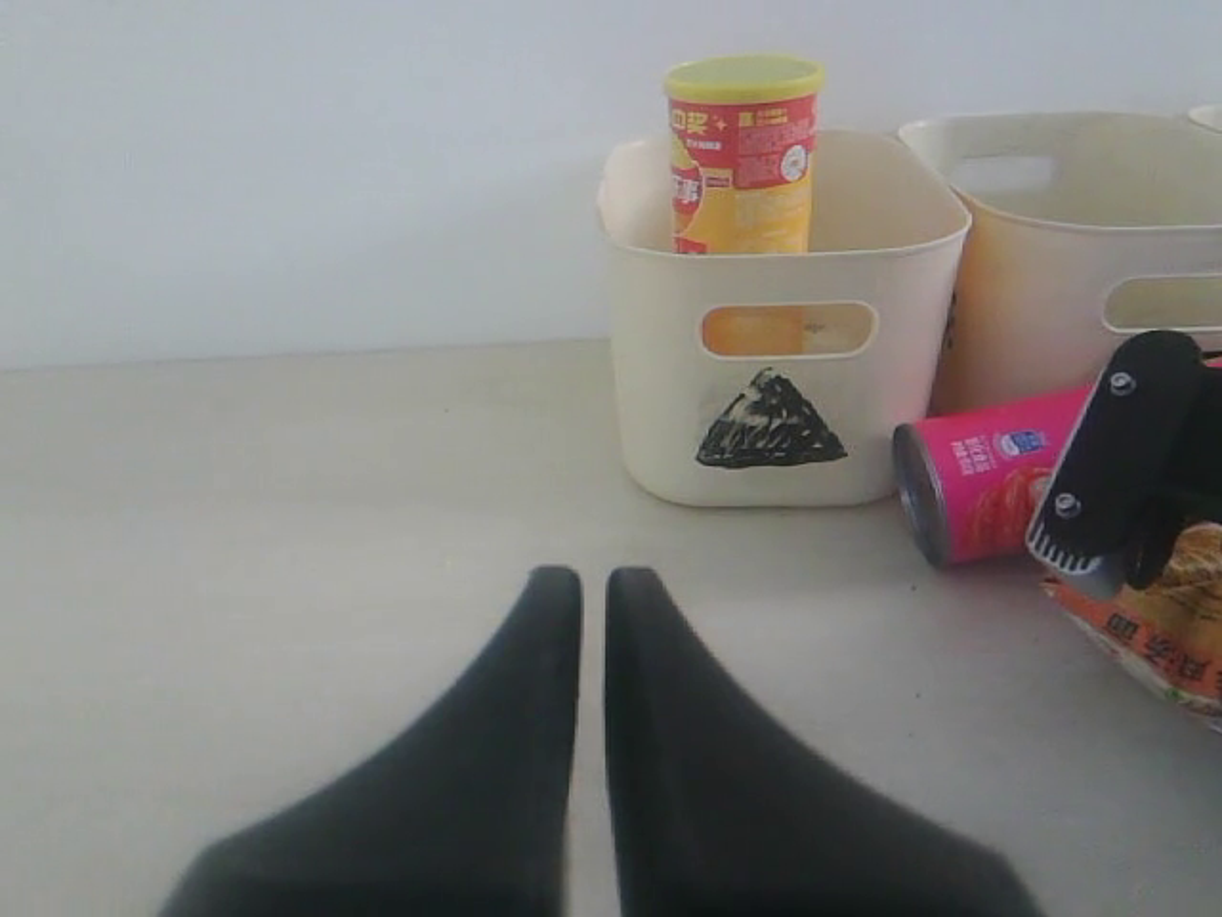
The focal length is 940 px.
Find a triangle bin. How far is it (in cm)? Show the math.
Pixel: (783, 285)
Endpoints: (611, 328), (945, 313)
Size in the image = √((945 − 611)² + (328 − 313)²) = 334 px
Real size ≈ 15.7 cm
Depth = focal length × real size / size in the image = 940 × 15.7 / 334 = 44.2 cm
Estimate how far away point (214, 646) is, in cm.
41.7
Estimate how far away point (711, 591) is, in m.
0.436
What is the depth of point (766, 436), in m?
0.460
